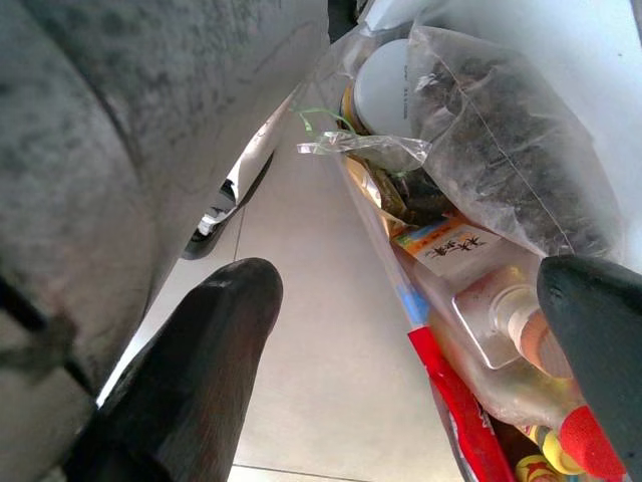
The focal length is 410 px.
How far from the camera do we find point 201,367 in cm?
6.4

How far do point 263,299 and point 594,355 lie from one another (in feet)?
0.23

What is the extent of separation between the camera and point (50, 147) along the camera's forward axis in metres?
0.06

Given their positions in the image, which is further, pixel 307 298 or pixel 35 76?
pixel 307 298

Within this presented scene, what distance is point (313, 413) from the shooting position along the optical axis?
2.001 ft

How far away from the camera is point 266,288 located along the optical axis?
0.290 ft

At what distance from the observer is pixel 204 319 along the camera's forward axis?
0.07 m

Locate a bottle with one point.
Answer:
(501, 321)

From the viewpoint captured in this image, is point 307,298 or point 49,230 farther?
point 307,298

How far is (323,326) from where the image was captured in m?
0.61

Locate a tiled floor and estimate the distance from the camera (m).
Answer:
[321, 332], 0.610 m

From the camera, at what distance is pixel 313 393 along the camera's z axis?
0.61 meters

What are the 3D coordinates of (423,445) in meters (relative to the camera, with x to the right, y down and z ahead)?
(0.159, 0.331, 0.632)

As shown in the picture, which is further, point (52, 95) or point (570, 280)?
point (570, 280)

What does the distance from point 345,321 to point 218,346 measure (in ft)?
1.82

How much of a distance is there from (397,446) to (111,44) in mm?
683

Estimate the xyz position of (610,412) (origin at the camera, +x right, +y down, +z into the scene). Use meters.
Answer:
(0.056, 0.035, 0.079)

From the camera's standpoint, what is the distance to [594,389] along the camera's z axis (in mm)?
83

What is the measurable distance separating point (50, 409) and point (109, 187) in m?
0.04
